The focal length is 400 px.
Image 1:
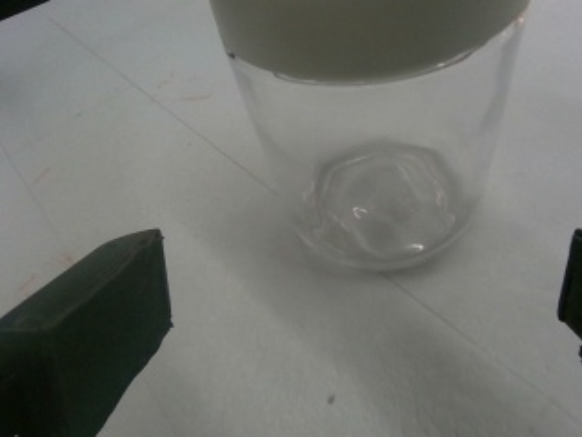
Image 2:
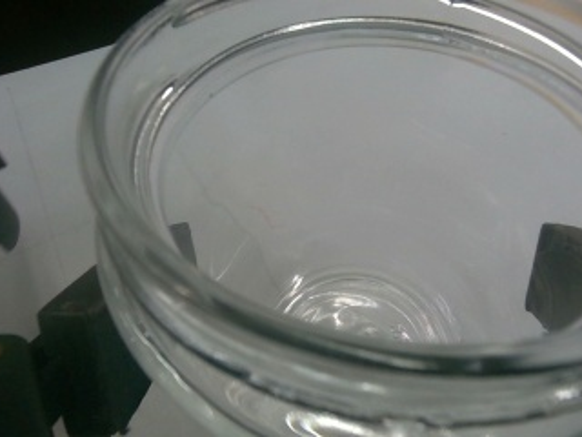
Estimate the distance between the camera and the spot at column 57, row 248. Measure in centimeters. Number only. 24.6
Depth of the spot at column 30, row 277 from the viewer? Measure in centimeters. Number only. 23.4
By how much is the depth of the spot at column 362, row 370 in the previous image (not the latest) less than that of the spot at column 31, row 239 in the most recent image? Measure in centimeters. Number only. 11.9
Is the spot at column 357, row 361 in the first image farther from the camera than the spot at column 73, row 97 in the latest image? No.
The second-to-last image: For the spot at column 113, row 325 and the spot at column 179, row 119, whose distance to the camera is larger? spot at column 179, row 119
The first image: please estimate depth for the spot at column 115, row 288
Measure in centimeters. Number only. 7.2
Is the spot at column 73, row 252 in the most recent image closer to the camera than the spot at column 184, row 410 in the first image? No.
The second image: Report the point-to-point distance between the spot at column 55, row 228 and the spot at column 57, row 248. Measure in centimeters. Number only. 1.8
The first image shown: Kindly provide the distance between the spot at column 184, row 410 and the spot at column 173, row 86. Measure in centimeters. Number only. 21.6
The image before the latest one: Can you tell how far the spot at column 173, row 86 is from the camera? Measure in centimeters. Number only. 28.2
